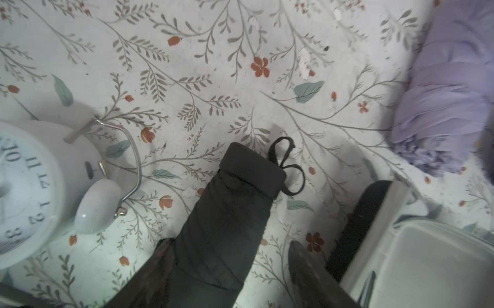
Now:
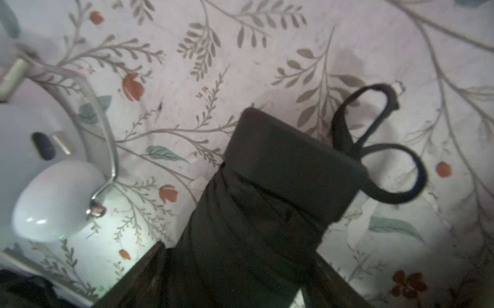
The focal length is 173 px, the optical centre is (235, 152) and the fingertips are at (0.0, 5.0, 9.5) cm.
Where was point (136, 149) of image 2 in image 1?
[145, 172]
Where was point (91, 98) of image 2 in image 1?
[118, 141]
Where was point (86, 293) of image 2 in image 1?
out of view
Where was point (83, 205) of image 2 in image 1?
[114, 207]
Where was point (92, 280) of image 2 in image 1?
[86, 296]
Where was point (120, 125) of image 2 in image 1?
[136, 157]
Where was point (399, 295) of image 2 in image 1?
[312, 250]
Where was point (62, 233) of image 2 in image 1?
[95, 229]
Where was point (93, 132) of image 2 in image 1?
[115, 163]
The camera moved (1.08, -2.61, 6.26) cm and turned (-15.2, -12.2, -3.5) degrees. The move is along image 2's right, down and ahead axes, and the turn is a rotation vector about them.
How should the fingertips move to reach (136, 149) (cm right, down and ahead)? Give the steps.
In image 1: (145, 172)
Lens distortion: small
Corrected for the turn = (145, 172) rotated by (15.2, 12.2, 3.5) degrees = (188, 122)
Disparity in x = 188 - 136 = 52 px
Pixels from centre = 188 - 235 = -47 px
Depth = (focal length * move right - pixels from centre * move ahead) / disparity = (173 * 1.08 - (-47) * 6.26) / 52 = (186.84 - (-294.22)) / 52 = 481.06 / 52 = 9.3 cm
Right of the camera = (x - centre x) * depth / focal length = (136 - 235) * 9.3 / 173 = -5.3 cm
Down from the camera = (y - centre y) * depth / focal length = (149 - 152) * 9.3 / 173 = -0.2 cm
Offset = (right, down, depth) - fingertips = (-5.3, -0.2, 9.3) - (0.0, 5.0, 9.5) = (-5.3, -5.2, -0.2) cm
Is that point where the fingertips would close? no
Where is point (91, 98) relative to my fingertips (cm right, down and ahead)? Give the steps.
In image 1: (118, 141)
Lens distortion: small
Corrected for the turn = (118, 141) rotated by (15.2, 12.2, 3.5) degrees = (163, 91)
Disparity in x = 163 - 91 = 72 px
Pixels from centre = 163 - 235 = -72 px
Depth = (focal length * move right - pixels from centre * move ahead) / disparity = (173 * 1.08 - (-72) * 6.26) / 72 = (186.84 - (-450.72)) / 72 = 637.56 / 72 = 8.9 cm
Right of the camera ≈ -7.3 cm
Down from the camera ≈ -2.6 cm
Offset = (right, down, depth) - fingertips = (-7.3, -2.6, 8.9) - (0.0, 5.0, 9.5) = (-7.3, -7.6, -0.6) cm
Is that point where the fingertips would close? no
